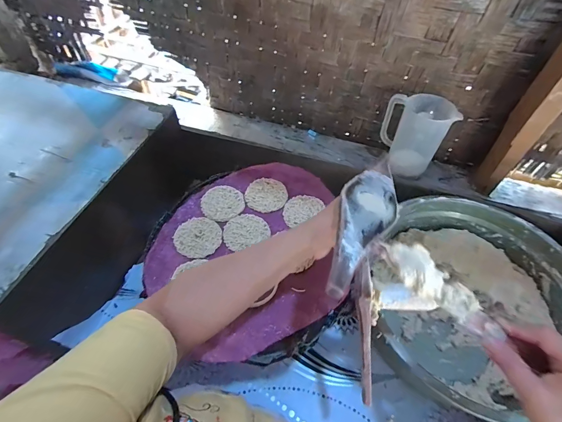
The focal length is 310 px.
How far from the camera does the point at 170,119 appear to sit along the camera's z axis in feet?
2.295

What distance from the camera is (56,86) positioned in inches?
30.04

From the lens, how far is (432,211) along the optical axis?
27.00 inches

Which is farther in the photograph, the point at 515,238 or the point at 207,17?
the point at 207,17

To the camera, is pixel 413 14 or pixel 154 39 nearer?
pixel 413 14

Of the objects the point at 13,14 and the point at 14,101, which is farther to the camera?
the point at 13,14

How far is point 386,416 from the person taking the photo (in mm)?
566

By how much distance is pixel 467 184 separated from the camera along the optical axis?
82.4 centimetres

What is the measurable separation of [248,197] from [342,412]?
17.03 inches

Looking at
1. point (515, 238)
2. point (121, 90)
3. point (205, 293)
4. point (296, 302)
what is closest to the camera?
point (205, 293)

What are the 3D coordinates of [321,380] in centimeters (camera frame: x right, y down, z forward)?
(7.7, 32.8, 59.9)

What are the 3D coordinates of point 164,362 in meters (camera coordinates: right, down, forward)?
(-0.112, 0.145, 0.297)

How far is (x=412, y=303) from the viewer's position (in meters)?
0.387

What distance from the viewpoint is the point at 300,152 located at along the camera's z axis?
0.859 m

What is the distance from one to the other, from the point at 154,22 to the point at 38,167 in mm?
512

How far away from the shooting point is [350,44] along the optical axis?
69.4 centimetres

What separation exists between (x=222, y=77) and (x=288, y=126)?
0.768 ft

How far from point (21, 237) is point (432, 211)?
0.780m

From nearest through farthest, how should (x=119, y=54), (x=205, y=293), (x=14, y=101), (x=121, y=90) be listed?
1. (x=205, y=293)
2. (x=14, y=101)
3. (x=121, y=90)
4. (x=119, y=54)

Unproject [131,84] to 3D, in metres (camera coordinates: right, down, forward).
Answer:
(-0.518, -0.437, 1.072)

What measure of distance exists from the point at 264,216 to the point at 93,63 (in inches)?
36.13

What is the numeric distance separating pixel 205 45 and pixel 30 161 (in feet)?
1.669

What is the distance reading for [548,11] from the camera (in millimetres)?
550
